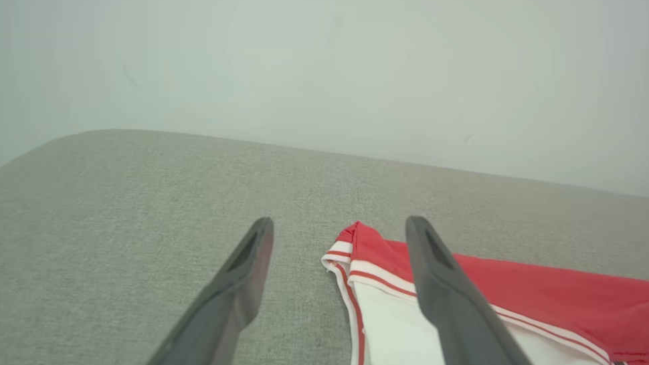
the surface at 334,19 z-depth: 51.0 centimetres
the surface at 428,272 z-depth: 8.6 centimetres
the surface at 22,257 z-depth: 21.9 centimetres
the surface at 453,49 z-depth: 52.9 centimetres
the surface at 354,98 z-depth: 56.3 centimetres
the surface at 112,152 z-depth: 36.1 centimetres
